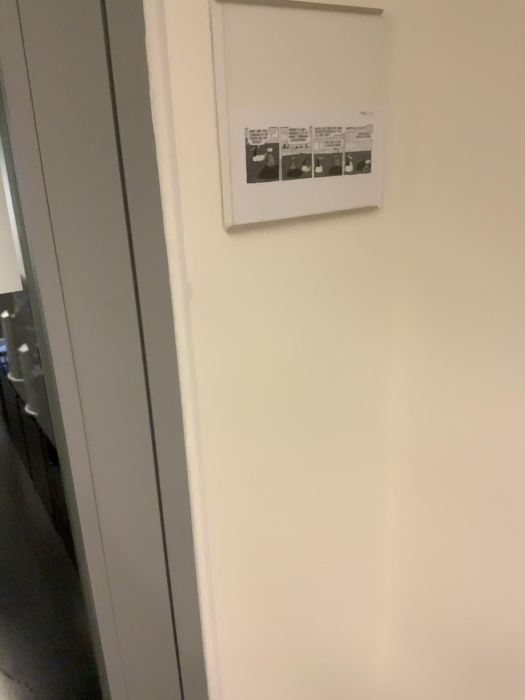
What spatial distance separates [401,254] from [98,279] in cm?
39

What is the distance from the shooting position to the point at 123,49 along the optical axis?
53cm

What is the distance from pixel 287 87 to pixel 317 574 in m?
0.66

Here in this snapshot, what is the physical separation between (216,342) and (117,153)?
8.6 inches

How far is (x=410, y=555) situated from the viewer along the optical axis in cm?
87

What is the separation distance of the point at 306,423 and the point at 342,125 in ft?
1.20

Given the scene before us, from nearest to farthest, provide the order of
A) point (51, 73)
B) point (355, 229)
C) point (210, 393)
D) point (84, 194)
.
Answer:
point (51, 73) < point (84, 194) < point (210, 393) < point (355, 229)

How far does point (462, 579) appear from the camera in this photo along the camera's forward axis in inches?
31.0

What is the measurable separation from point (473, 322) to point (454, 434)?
15 cm

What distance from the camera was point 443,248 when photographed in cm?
70

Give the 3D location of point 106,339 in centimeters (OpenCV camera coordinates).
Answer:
(-16, 0, 60)

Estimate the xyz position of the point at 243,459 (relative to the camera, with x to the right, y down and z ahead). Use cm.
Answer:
(-2, 14, 72)

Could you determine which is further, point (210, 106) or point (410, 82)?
point (410, 82)

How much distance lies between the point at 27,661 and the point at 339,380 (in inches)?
67.4

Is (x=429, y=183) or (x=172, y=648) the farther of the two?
(x=172, y=648)

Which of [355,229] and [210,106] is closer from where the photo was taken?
[210,106]

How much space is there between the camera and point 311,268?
2.29 feet

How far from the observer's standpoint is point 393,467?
86 cm

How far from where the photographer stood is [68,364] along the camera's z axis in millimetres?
587

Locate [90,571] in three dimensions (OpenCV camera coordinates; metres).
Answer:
(-0.20, 0.27, 0.68)

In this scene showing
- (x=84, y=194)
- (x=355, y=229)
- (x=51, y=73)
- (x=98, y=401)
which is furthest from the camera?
(x=355, y=229)

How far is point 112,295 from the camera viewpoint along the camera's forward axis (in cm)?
59

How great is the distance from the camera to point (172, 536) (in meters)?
0.72
